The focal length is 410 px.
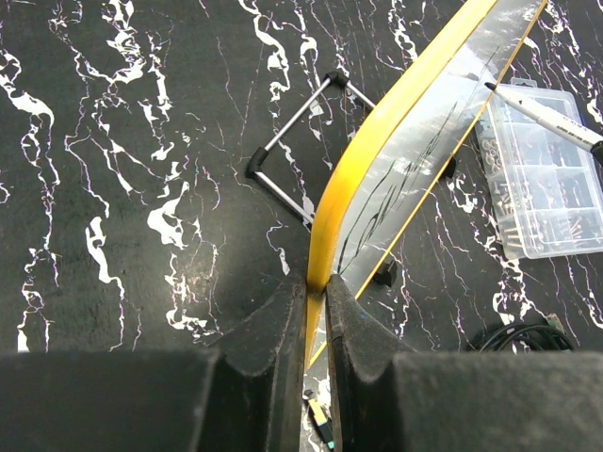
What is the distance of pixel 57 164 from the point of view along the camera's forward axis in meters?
0.325

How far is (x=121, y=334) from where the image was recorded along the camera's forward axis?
0.308 metres

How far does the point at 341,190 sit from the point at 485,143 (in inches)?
17.12

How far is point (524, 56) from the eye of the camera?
545mm

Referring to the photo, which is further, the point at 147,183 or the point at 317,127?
the point at 317,127

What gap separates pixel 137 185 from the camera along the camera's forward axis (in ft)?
1.115

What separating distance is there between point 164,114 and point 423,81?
0.316 metres

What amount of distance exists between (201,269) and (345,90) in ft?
0.788

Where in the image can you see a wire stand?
(301, 141)

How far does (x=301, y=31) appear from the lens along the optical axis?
0.434 meters

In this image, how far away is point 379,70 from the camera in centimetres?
45.5

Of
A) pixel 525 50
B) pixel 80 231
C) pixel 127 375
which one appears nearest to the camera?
pixel 127 375

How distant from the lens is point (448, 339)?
39.5cm

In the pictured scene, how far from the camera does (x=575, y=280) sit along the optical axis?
1.542ft

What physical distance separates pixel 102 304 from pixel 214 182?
0.132 m

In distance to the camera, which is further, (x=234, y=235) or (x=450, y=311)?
(x=450, y=311)

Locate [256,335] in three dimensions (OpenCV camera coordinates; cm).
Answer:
(-0.9, 2.3, 8.6)

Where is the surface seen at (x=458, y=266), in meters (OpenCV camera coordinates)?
(0.166, 0.043, 0.420)
